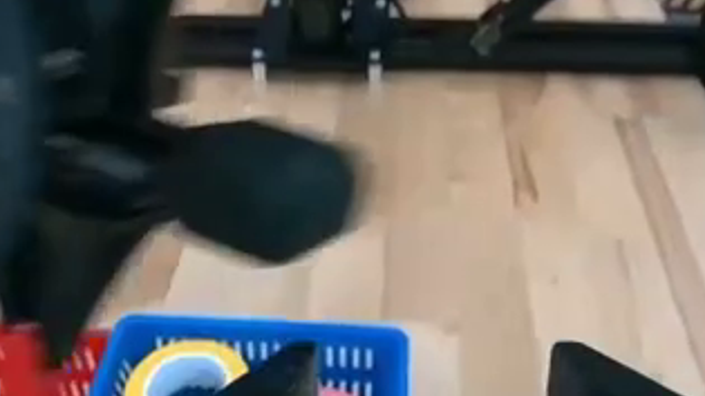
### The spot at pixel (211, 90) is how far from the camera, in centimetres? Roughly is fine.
It's roughly 67 centimetres from the lens.

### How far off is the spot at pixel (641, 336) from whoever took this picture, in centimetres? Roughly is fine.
Its depth is about 44 centimetres.

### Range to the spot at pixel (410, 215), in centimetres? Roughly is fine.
The spot at pixel (410, 215) sits about 53 centimetres away.

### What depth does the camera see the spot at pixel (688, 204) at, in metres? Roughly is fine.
0.54 metres from the camera.

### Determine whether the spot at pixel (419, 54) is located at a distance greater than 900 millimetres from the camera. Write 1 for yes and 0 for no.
0

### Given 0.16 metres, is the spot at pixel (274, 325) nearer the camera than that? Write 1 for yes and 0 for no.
0

